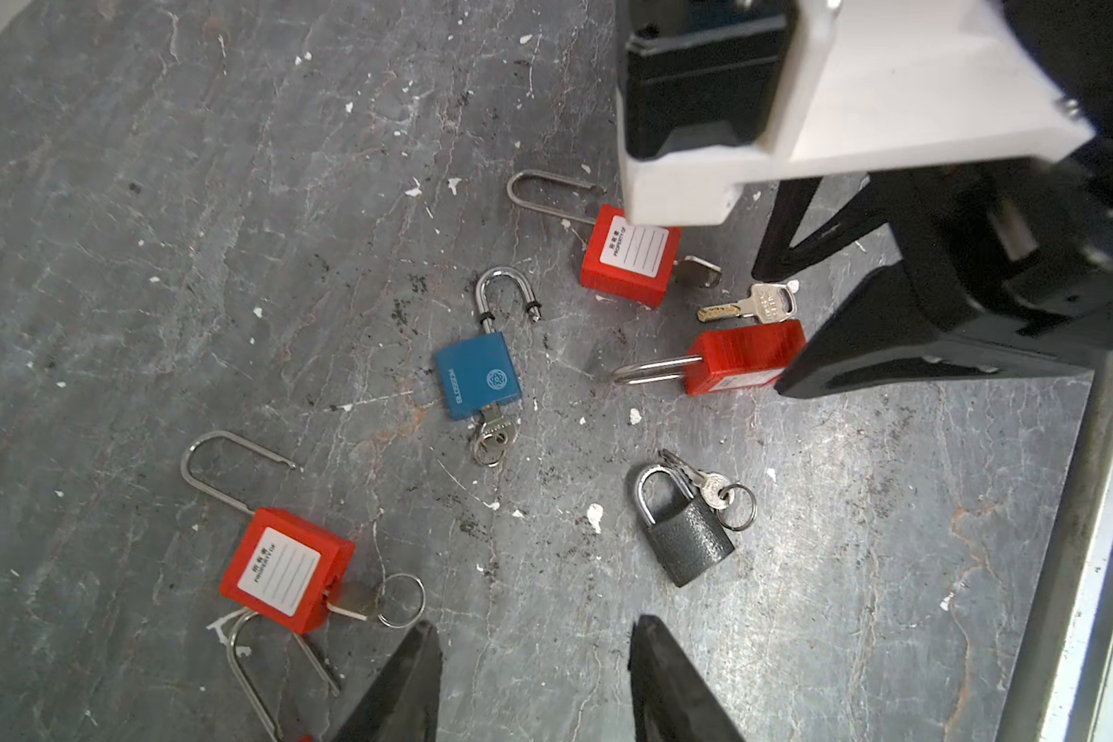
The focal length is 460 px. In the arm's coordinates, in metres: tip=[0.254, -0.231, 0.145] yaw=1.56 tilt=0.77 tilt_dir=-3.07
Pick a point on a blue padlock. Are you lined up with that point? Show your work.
Blue padlock: at (478, 375)
Spot straight below the gripper: (549, 594)
Error right in the image ≈ -0.034 m
Error up in the image ≈ 0.099 m
Image right, in the arm's axes = (cos(yaw), sin(yaw)) = (cos(1.56), sin(1.56)) = (0.011, 1.000)
Image up, in the arm's axes = (-sin(yaw), cos(yaw)) = (-1.000, 0.011)
Move = error right * image right + error up * image up = -0.034 * (0.011, 1.000) + 0.099 * (-1.000, 0.011) = (-0.099, -0.033) m
Target = tip + move = (0.254, -0.231) + (-0.099, -0.033) = (0.155, -0.264) m
Distance to move = sqrt((-0.099)^2 + (-0.033)^2) = 0.104 m
Lined up (within 0.02 m)? 0.104 >= 0.02, so no
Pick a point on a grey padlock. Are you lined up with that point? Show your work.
Grey padlock: at (689, 532)
Spot straight below the gripper: (549, 594)
Error right in the image ≈ 0.065 m
Error up in the image ≈ 0.027 m
Image right, in the arm's axes = (cos(yaw), sin(yaw)) = (cos(1.56), sin(1.56)) = (0.011, 1.000)
Image up, in the arm's axes = (-sin(yaw), cos(yaw)) = (-1.000, 0.011)
Move = error right * image right + error up * image up = 0.065 * (0.011, 1.000) + 0.027 * (-1.000, 0.011) = (-0.026, 0.065) m
Target = tip + move = (0.254, -0.231) + (-0.026, 0.065) = (0.228, -0.166) m
Distance to move = sqrt((-0.026)^2 + 0.065^2) = 0.070 m
Lined up (within 0.02 m)? 0.070 >= 0.02, so no
